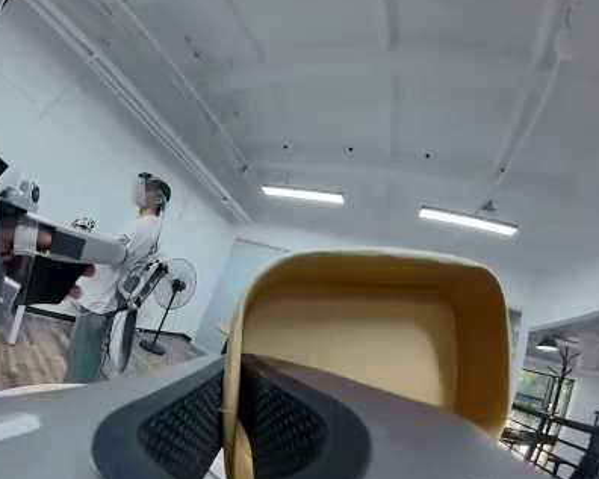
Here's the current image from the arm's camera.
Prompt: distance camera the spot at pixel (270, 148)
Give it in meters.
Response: approx. 3.891m

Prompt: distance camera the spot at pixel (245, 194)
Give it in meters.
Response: approx. 4.746m

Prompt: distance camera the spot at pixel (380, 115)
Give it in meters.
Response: approx. 2.733m

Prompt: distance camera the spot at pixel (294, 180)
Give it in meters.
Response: approx. 4.389m

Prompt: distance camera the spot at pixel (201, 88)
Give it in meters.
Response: approx. 2.906m

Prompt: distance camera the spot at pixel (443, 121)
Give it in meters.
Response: approx. 2.479m

